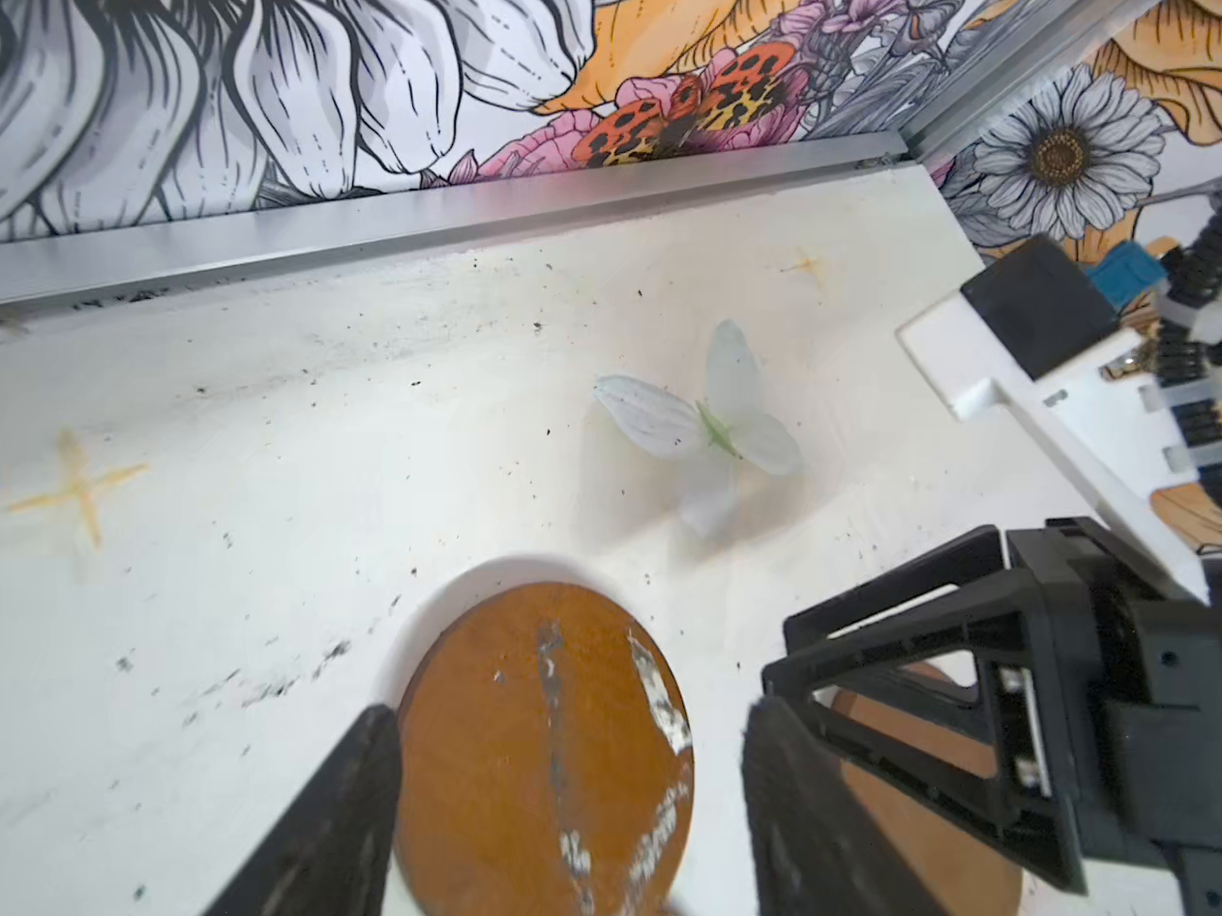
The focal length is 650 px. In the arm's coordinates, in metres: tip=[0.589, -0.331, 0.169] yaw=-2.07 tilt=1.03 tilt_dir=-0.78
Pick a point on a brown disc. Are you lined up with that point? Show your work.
Brown disc: at (545, 724)
Going straight down, the gripper lands at: (380, 753)
Error right in the image ≈ 0.052 m
Error up in the image ≈ 0.008 m
Image right, in the arm's axes = (cos(yaw), sin(yaw)) = (cos(-2.07), sin(-2.07)) = (-0.479, -0.878)
Image up, in the arm's axes = (-sin(yaw), cos(yaw)) = (0.878, -0.479)
Move = error right × image right + error up × image up = 0.052 × (-0.479, -0.878) + 0.008 × (0.878, -0.479) = (-0.018, -0.049) m
Goal = tip + move = (0.589, -0.331) + (-0.018, -0.049) = (0.571, -0.380) m
Distance to move = √((-0.018)² + (-0.049)²) = 0.052 m
Lined up (within 0.02 m)? 0.052 ≥ 0.02, so no
